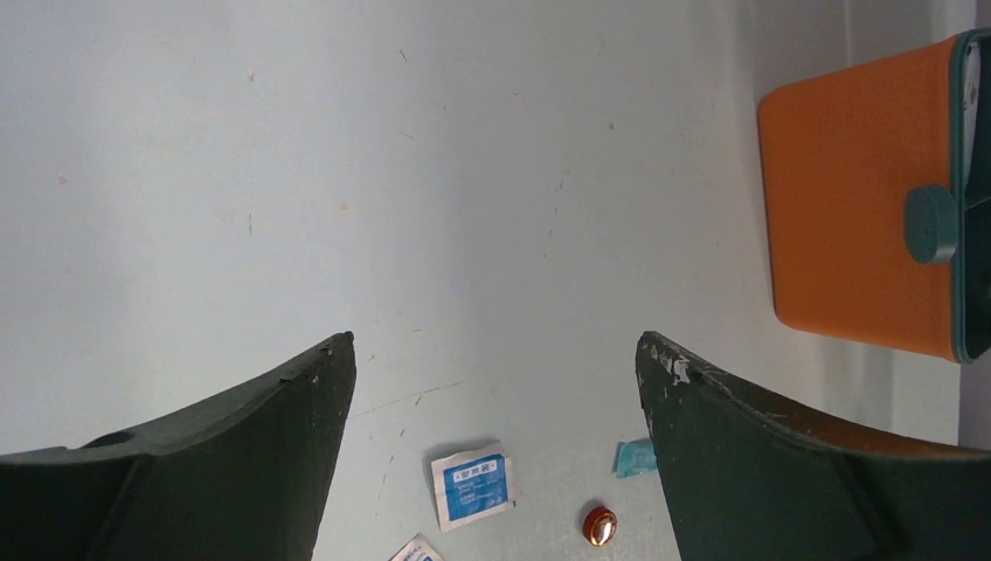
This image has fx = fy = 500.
distance from fingertips to the white-and-blue pack at (472, 473) = 17.7 centimetres
